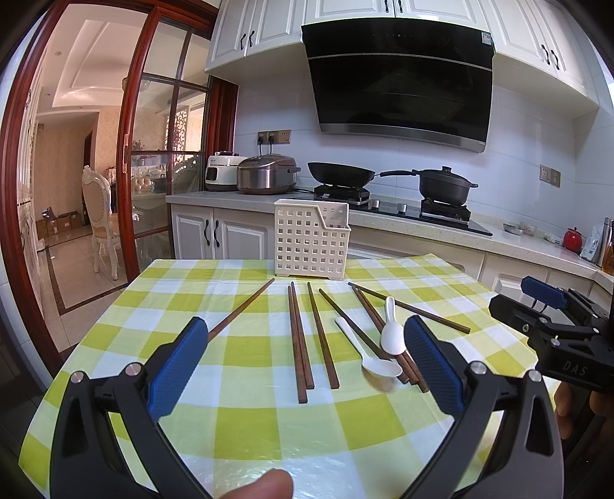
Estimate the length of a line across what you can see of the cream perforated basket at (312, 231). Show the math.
Actual size ~ 14.0 cm
Edge pixels: (275, 237), (348, 241)
Size in pixels = sqrt((348 - 275)**2 + (241 - 237)**2) = 73 px
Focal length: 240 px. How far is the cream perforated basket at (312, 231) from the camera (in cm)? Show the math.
Depth = focal length * actual size / size in pixels = 240 * 14.0 / 73 = 46.0 cm
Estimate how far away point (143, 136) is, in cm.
103.3
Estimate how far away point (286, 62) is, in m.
1.053
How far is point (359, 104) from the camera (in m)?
1.000
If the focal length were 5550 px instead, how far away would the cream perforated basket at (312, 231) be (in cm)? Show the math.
Depth = focal length * actual size / size in pixels = 5550 * 14.0 / 73 = 1064.4 cm
